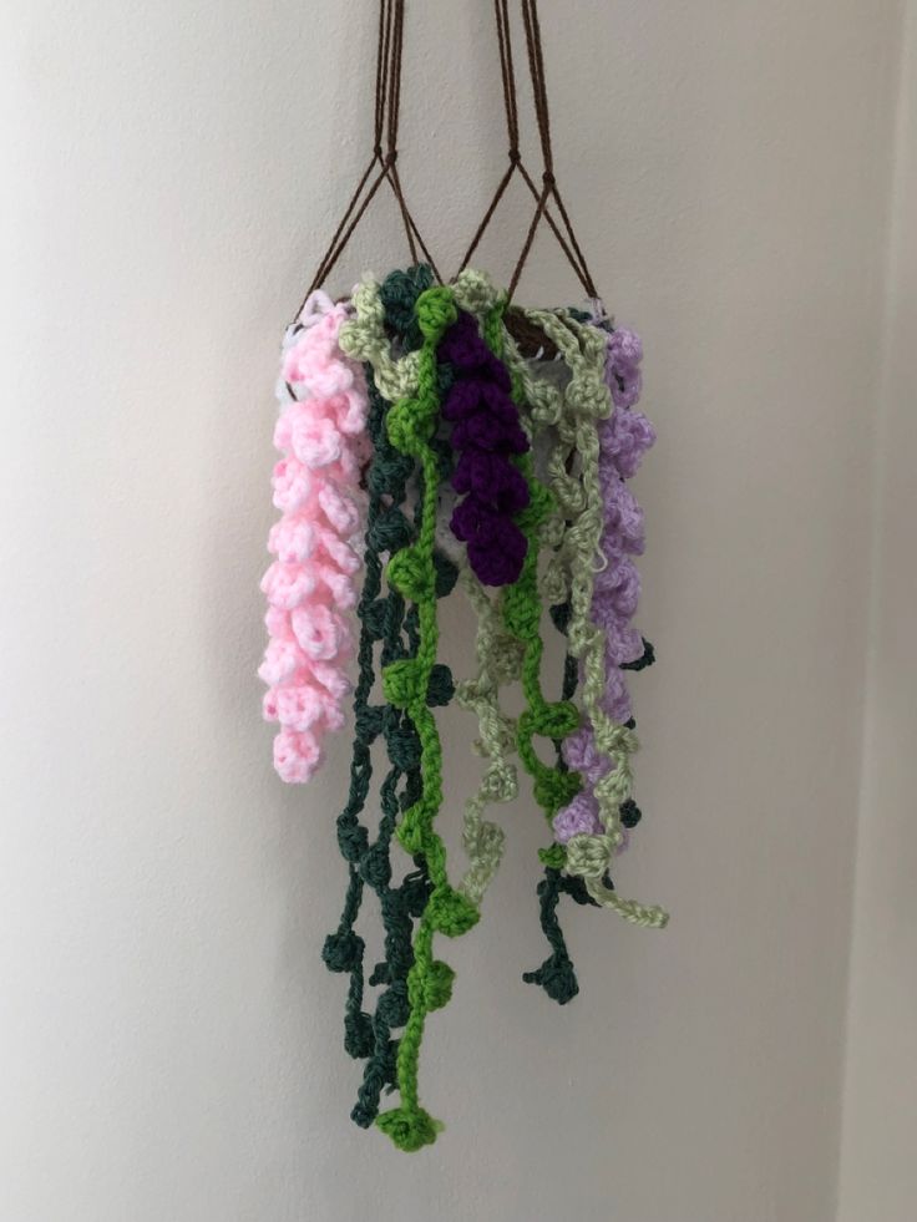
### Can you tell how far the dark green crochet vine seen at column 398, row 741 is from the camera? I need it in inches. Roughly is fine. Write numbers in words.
Twenty-seven inches

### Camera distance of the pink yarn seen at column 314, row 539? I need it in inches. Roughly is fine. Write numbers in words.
Twenty-seven inches

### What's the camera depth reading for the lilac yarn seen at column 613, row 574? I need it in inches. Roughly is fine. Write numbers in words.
Twenty-eight inches

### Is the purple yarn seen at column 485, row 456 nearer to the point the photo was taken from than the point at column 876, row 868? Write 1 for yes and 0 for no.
1

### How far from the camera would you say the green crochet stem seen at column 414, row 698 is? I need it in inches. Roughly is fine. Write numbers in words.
Twenty-six inches

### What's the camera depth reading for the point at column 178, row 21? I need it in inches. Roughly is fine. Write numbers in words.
Twenty-eight inches

